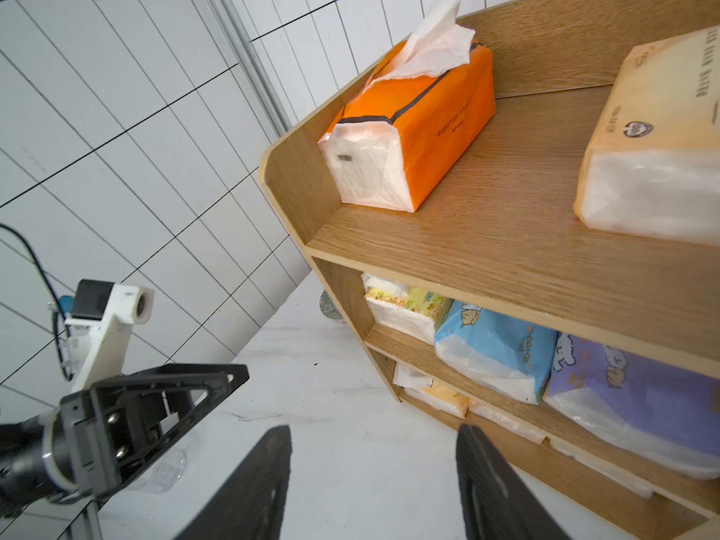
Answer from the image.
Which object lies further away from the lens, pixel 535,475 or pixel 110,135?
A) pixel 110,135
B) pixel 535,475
A
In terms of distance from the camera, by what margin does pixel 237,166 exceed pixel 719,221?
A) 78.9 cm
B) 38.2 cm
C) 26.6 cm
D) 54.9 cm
D
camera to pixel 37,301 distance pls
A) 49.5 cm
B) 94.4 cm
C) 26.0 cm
A
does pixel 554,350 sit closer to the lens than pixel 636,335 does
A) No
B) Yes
A
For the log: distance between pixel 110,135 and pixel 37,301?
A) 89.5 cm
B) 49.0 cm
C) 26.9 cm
C
